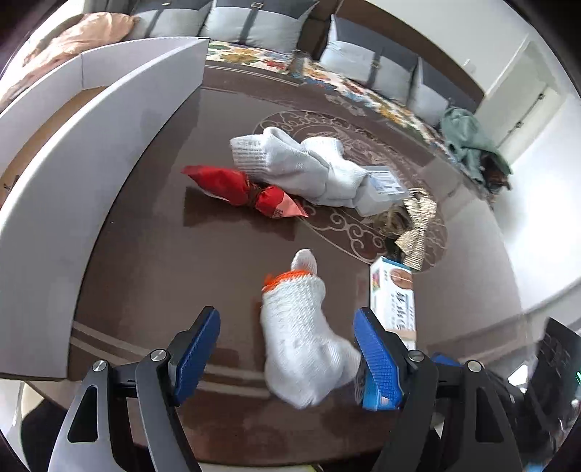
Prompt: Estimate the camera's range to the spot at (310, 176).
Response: 19.2 cm.

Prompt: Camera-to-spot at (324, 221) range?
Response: 23.5 cm.

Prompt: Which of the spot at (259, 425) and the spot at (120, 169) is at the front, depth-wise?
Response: The spot at (259, 425).

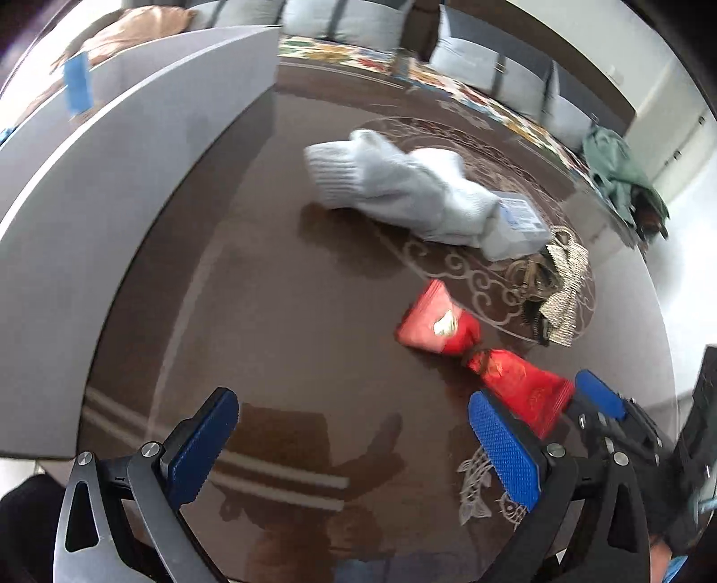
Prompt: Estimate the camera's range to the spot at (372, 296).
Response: 17.9 cm.

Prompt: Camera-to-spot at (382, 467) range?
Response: 13.5 cm.

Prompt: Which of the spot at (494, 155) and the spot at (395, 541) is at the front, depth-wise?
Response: The spot at (395, 541).

